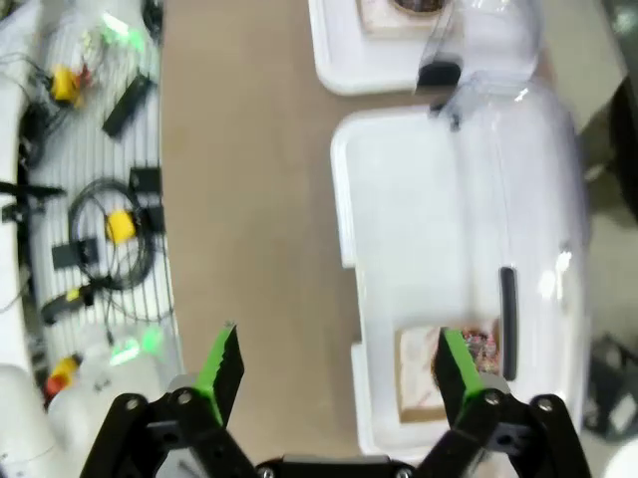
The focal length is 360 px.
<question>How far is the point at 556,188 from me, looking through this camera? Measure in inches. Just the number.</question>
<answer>16</answer>
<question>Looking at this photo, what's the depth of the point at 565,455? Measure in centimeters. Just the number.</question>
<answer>7</answer>
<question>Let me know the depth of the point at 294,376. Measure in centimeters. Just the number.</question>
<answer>48</answer>
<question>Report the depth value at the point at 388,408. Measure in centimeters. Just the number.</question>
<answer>45</answer>
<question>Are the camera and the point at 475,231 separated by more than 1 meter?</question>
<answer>Nope</answer>
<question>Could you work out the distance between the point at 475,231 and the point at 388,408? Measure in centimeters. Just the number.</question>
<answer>26</answer>
